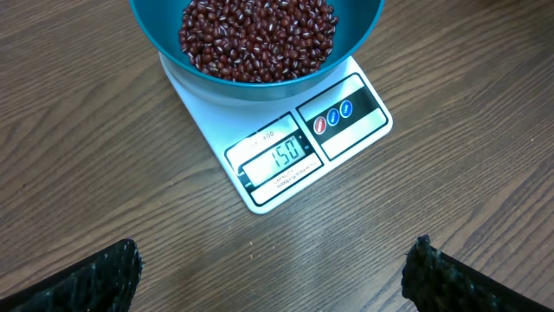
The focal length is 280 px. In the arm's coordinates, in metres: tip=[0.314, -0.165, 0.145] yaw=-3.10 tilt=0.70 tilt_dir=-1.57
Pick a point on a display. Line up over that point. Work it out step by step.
Display: at (290, 155)
Spot straight below the gripper: (271, 238)
Offset right in the image ≈ 0.015 m
Offset up in the image ≈ 0.068 m
Image right, in the arm's axes = (cos(yaw), sin(yaw)) = (cos(-3.10), sin(-3.10)) = (-0.999, -0.042)
Image up, in the arm's axes = (-sin(yaw), cos(yaw)) = (0.042, -0.999)
Move = offset right × image right + offset up × image up = 0.015 × (-0.999, -0.042) + 0.068 × (0.042, -0.999) = (-0.012, -0.069) m
New position = tip + move = (0.314, -0.165) + (-0.012, -0.069) = (0.302, -0.234) m
Length of the move = √((-0.012)² + (-0.069)²) = 0.070 m
Lined up before moving (within 0.02 m)? 0.070 ≥ 0.02, so no
